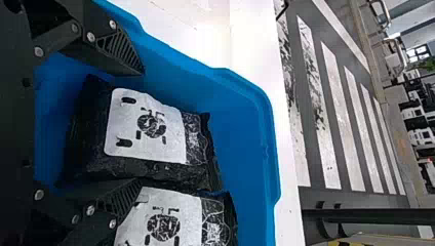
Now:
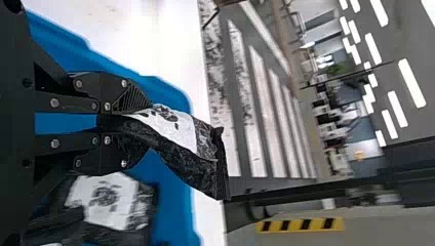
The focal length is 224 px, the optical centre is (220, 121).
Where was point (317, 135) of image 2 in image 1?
[407, 143]
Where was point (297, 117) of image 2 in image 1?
[379, 121]
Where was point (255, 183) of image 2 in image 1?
[329, 196]
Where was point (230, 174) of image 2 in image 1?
[298, 184]
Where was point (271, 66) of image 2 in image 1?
[346, 63]
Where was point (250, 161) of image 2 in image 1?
[322, 170]
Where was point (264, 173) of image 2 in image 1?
[338, 185]
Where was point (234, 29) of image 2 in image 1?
[303, 25]
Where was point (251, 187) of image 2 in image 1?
[324, 199]
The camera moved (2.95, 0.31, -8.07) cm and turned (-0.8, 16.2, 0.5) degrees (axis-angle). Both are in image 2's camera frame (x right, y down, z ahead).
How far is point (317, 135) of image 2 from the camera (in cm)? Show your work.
In image 1: (407, 143)
Lens distortion: small
Corrected for the turn = (407, 143) rotated by (0.8, -16.2, -0.5) degrees = (318, 135)
Shift in x = 318 − 317 = 1 px, too small to triangulate
Depth by eye ≈ 728.8 cm
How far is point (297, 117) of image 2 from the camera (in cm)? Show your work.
In image 1: (379, 121)
Lens distortion: small
Corrected for the turn = (379, 121) rotated by (0.8, -16.2, -0.5) degrees = (298, 117)
Shift in x = 298 − 297 = 1 px, too small to triangulate
Depth by eye ≈ 576.4 cm
